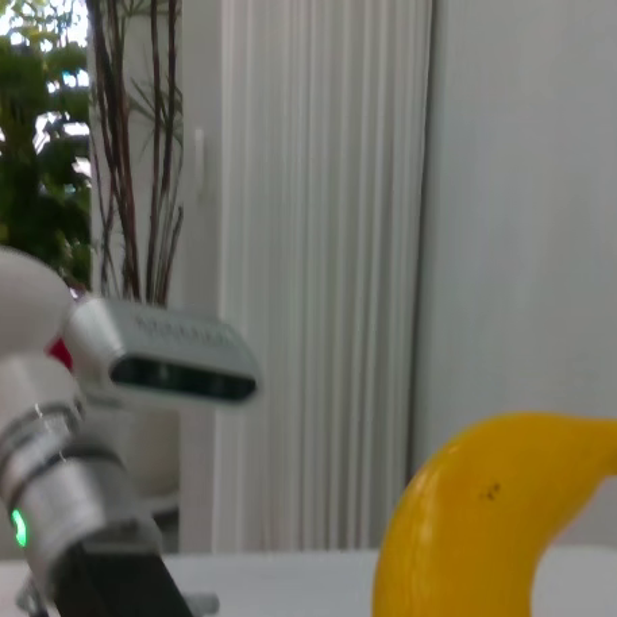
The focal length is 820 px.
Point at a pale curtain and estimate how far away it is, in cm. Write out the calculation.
Pixel: (327, 203)
Opposite edges: (218, 273), (415, 275)
Apparent size = √((415 - 218)² + (275 - 273)²) = 197 px
Actual size ≈ 39.0 cm
Depth = focal length · actual size / apparent size = 820 · 39.0 / 197 = 162.3 cm
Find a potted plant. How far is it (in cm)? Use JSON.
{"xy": [31, 122], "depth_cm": 281.2}
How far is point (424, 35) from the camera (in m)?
1.513
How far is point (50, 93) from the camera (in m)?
2.764
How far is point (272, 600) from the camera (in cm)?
59.9
